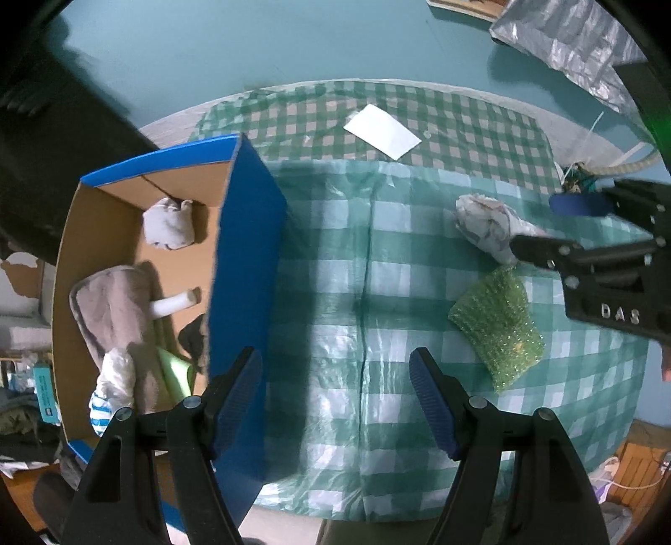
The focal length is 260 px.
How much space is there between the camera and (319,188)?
0.243 m

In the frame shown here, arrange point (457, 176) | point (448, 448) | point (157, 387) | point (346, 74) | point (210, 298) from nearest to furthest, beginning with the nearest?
point (448, 448) → point (210, 298) → point (157, 387) → point (457, 176) → point (346, 74)

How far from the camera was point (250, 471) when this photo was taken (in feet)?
0.560

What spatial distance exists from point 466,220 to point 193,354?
0.260 meters

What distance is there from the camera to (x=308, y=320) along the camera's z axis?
0.227 metres

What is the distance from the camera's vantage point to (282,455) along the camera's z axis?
0.692 feet

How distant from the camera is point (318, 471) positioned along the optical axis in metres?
0.206

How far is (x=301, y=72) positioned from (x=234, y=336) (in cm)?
75.7

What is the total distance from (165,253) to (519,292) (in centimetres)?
37.6

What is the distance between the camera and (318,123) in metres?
0.633

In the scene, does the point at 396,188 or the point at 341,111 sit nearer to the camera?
the point at 396,188

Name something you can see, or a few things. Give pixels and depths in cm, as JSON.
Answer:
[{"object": "box", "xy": [247, 293], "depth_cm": 16.8}]

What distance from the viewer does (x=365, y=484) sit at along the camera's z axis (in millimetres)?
199

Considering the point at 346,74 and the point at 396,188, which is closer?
the point at 396,188

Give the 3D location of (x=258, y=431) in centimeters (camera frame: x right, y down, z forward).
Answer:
(-6.9, 13.6, 19.8)

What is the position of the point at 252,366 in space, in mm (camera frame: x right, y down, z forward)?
(-35, 36, 101)

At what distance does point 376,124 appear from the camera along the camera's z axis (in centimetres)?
59.4

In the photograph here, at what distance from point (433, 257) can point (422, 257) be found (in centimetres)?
1.2
